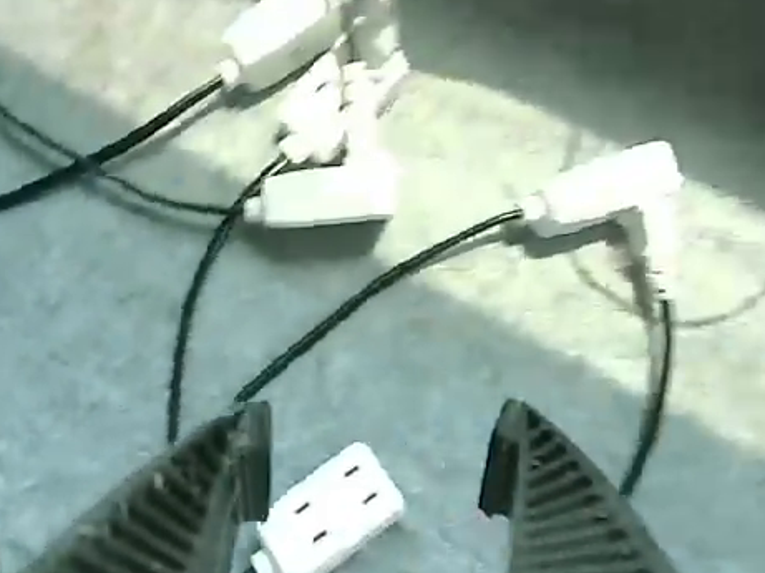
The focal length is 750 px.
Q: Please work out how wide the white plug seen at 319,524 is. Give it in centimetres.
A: 3.0 centimetres
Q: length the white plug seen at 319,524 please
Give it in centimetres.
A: 5.7 centimetres
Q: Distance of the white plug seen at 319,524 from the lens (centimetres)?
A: 26.2 centimetres
